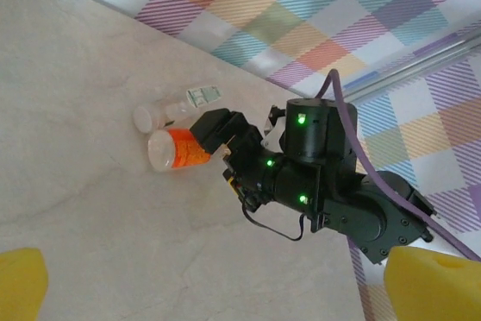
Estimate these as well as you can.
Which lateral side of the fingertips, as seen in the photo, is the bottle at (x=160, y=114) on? left
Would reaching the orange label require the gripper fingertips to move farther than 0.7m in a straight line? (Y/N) N
